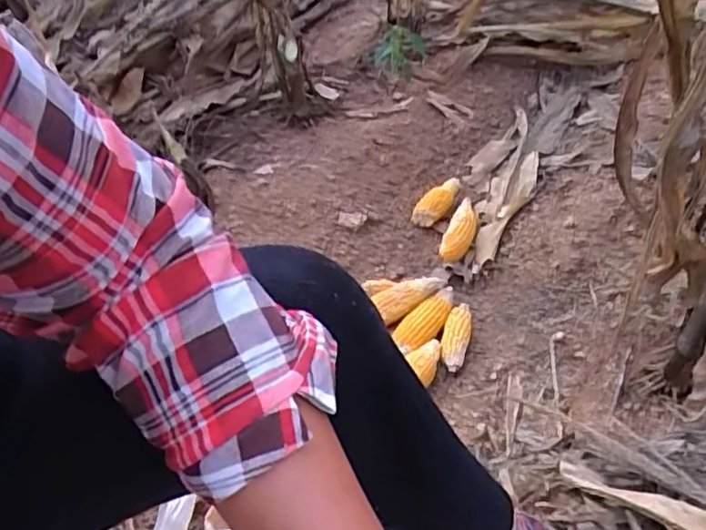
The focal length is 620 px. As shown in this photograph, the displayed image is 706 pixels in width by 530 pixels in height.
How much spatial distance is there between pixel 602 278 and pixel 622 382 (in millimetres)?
207

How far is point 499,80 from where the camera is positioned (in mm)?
1321

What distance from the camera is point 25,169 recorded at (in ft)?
0.78

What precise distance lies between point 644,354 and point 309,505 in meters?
0.69

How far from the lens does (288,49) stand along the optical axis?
44.74 inches

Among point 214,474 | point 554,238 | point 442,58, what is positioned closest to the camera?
point 214,474

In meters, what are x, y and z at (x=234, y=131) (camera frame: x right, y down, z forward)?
(-0.237, -0.266, 1.235)

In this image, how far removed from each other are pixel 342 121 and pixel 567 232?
1.566ft

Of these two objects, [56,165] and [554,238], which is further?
[554,238]

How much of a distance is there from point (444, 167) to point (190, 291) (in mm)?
957

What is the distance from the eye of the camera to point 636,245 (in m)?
0.99

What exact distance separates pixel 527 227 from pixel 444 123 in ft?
0.99

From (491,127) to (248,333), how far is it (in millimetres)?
1073

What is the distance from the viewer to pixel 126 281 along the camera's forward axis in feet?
0.95

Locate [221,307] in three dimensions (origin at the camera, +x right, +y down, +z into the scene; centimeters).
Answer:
(-6.2, 2.0, 29.4)

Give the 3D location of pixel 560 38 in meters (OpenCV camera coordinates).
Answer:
(0.461, -0.501, 1.371)

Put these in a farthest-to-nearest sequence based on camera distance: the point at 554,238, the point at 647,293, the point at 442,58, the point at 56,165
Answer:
the point at 442,58 → the point at 554,238 → the point at 647,293 → the point at 56,165

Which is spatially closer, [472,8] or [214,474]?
[214,474]

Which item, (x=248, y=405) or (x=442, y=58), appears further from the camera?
(x=442, y=58)

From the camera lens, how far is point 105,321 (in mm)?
290

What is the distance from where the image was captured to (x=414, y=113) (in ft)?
4.06

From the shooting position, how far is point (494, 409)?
0.83m

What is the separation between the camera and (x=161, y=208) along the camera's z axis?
297mm
